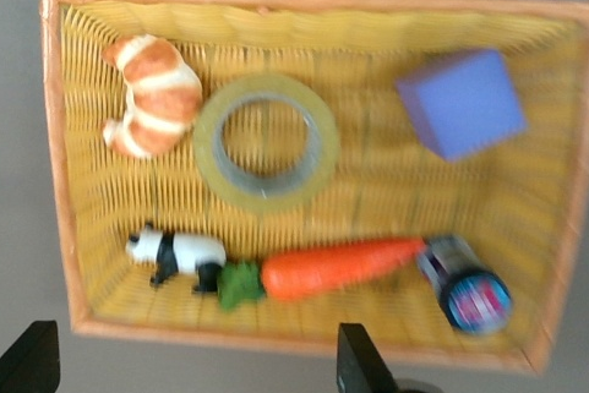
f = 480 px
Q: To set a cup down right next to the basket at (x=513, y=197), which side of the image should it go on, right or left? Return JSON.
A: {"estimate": "right"}
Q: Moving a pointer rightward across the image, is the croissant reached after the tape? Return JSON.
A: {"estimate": "no"}
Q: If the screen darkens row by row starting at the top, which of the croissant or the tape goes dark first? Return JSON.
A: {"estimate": "the croissant"}
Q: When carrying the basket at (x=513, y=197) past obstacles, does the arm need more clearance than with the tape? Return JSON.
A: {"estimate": "yes"}
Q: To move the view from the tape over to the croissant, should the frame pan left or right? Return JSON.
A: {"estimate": "left"}
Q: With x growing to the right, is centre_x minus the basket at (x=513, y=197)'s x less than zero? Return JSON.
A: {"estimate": "yes"}
